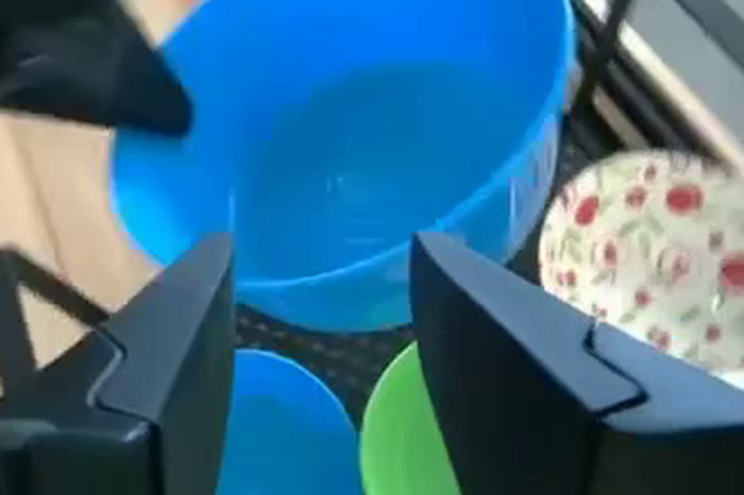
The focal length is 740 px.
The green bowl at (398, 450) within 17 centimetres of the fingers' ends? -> no
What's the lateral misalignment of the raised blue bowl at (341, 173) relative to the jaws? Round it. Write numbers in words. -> right by one centimetre
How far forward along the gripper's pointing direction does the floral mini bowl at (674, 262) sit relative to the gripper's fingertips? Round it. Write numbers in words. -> twenty-four centimetres
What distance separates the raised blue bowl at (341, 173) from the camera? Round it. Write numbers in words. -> twenty-two centimetres
